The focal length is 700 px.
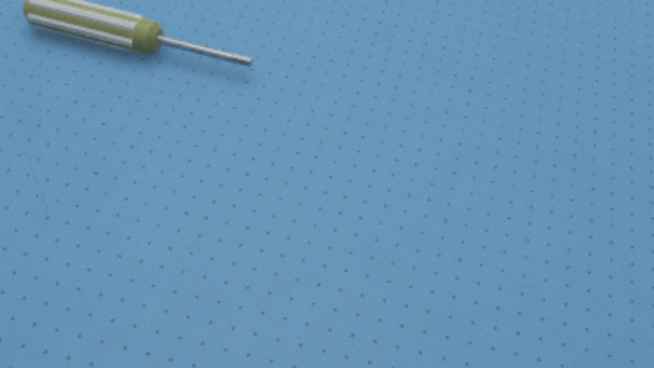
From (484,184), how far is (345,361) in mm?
112

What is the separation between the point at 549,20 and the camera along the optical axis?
40.3 cm

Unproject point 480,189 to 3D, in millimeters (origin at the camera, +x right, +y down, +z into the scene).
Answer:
(73, 3, 329)

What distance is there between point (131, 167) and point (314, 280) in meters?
0.102

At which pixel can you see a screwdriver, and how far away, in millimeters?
(109, 26), 360 millimeters

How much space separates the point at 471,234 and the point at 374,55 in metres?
0.120

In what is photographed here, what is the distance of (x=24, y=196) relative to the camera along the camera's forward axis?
315 millimetres

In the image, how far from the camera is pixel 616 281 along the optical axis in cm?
30.2

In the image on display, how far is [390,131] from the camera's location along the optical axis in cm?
34.8

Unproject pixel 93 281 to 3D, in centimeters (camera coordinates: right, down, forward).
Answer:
(-9.6, 4.0, 29.2)

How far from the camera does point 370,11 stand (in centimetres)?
40.0

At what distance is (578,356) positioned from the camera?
28.1 centimetres

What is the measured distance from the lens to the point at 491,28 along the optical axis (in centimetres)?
39.7

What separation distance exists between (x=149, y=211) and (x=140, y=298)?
4.3 centimetres

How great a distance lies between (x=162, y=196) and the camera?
0.319 meters
